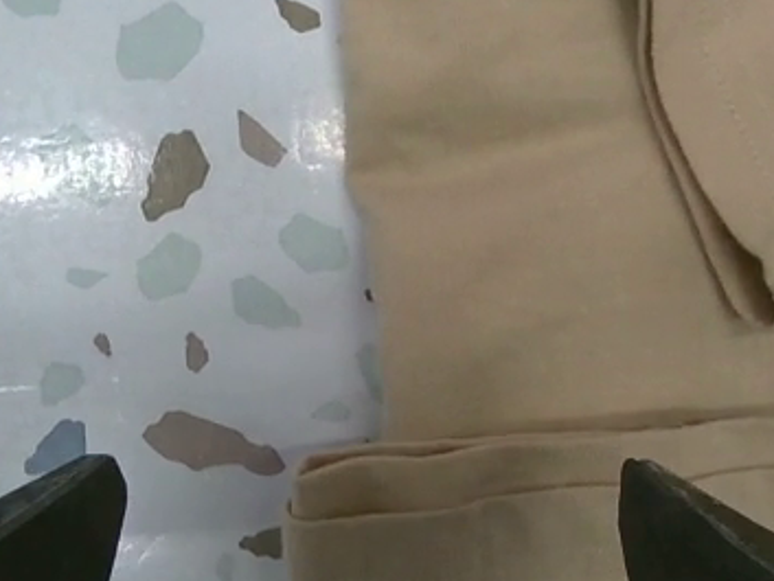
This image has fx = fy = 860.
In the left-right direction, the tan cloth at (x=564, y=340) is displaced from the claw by 4 centimetres to the right.
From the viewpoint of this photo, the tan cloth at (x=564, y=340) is 20 centimetres away.
